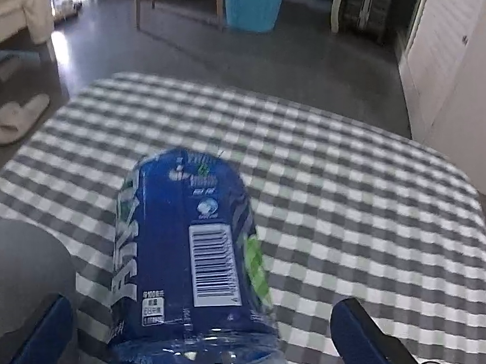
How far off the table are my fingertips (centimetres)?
The fingertips are 4.6 cm off the table.
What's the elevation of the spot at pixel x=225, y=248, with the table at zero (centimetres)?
The spot at pixel x=225, y=248 is 6.3 cm above the table.
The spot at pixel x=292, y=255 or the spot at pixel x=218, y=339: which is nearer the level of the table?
Of the spot at pixel x=292, y=255 and the spot at pixel x=218, y=339, the spot at pixel x=292, y=255 is lower.
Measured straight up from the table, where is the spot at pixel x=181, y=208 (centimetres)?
The spot at pixel x=181, y=208 is 6.4 cm above the table.
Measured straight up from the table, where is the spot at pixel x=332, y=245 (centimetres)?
Relative to the table, the height of the spot at pixel x=332, y=245 is 0.0 cm.
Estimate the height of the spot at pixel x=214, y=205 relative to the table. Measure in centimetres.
The spot at pixel x=214, y=205 is 6.2 cm above the table.
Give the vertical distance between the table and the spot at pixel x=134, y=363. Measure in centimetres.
Measured up from the table, the spot at pixel x=134, y=363 is at 5.8 cm.
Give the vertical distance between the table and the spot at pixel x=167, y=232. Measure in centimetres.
Measured up from the table, the spot at pixel x=167, y=232 is at 6.4 cm.
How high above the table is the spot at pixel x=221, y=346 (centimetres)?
Measured up from the table, the spot at pixel x=221, y=346 is at 6.3 cm.
